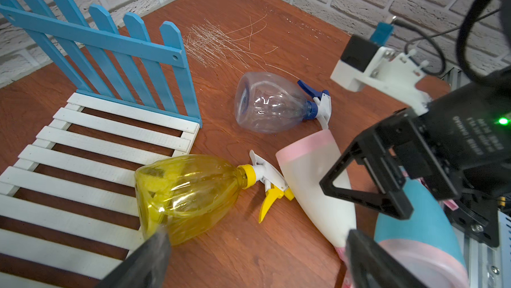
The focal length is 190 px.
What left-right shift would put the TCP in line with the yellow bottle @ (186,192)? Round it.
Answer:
Left by 8 centimeters
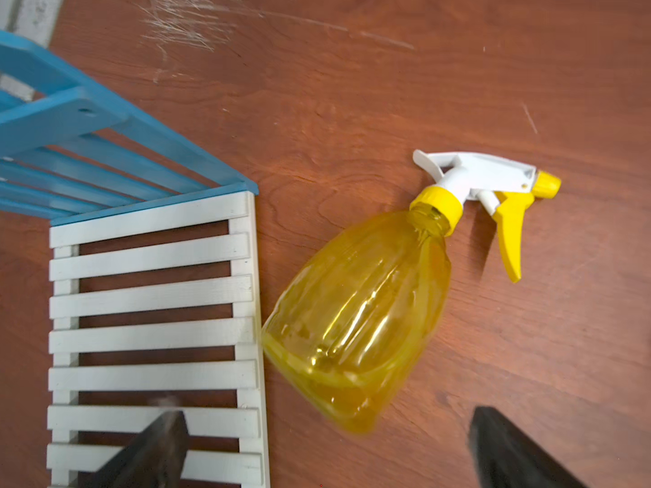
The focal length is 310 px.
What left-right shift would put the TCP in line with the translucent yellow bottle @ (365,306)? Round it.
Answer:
Right by 2 centimeters
